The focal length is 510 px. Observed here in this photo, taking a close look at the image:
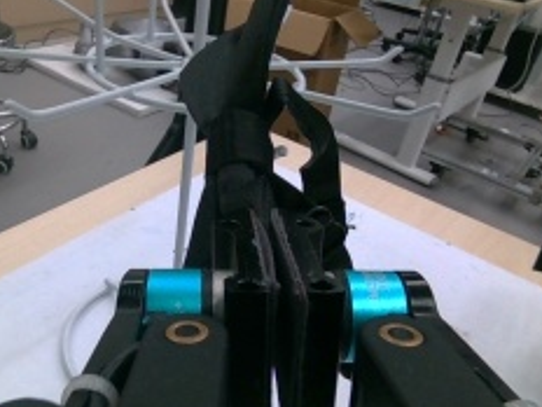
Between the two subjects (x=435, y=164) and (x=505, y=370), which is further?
(x=435, y=164)

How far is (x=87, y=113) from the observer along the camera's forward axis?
208.9cm

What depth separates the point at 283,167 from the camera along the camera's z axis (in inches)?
24.25

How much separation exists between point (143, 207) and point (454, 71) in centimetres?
195.2

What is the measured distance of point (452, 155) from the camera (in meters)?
2.38

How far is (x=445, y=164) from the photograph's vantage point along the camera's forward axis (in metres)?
2.22

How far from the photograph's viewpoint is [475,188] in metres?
2.19

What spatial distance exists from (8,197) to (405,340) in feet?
5.41

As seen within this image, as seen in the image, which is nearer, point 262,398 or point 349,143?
point 262,398

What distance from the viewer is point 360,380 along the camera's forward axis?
0.07 metres

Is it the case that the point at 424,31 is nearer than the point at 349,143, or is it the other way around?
the point at 349,143

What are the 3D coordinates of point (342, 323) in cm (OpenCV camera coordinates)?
(1.1, 1.9, 8.1)

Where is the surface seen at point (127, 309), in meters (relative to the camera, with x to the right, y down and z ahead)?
(-0.024, 0.018, 0.081)

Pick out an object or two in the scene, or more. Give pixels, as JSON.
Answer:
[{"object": "strap", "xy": [318, 129]}]

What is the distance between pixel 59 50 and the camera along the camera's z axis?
2.54 meters

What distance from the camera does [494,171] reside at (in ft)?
7.56

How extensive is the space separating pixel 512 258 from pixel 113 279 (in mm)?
417

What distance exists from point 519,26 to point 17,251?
3.30 m
